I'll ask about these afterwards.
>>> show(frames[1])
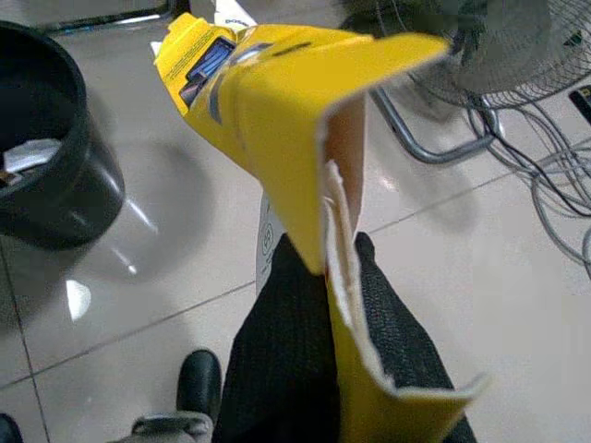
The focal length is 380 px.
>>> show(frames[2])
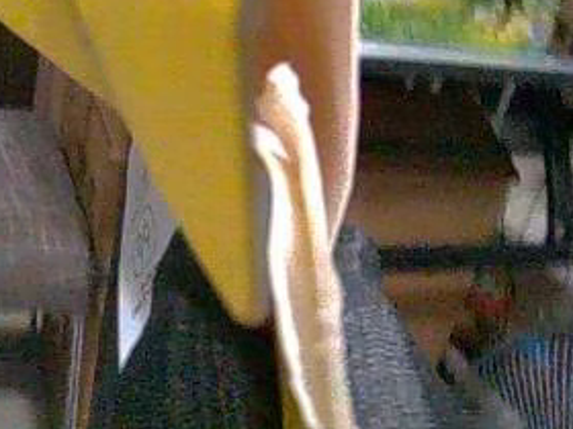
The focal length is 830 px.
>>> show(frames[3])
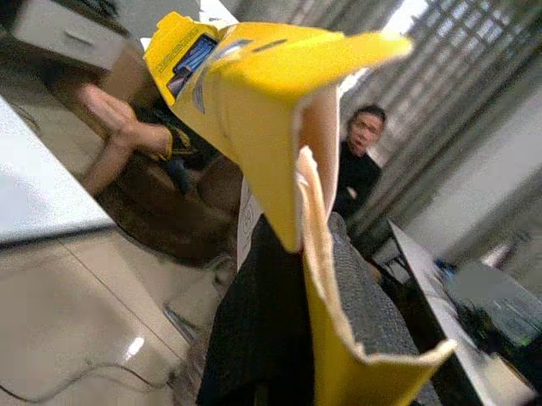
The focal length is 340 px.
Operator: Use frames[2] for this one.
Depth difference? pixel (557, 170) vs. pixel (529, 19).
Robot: Around 9 inches
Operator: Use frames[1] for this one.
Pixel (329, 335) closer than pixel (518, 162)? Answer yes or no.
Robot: Yes
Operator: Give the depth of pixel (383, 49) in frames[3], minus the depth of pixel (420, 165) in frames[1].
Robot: -31 inches
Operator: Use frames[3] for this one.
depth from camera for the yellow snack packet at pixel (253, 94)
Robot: Around 3 inches
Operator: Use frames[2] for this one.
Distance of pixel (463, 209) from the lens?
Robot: Around 41 inches
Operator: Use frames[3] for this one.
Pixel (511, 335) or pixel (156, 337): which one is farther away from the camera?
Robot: Pixel (156, 337)
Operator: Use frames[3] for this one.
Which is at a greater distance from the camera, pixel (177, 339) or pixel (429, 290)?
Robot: Pixel (177, 339)
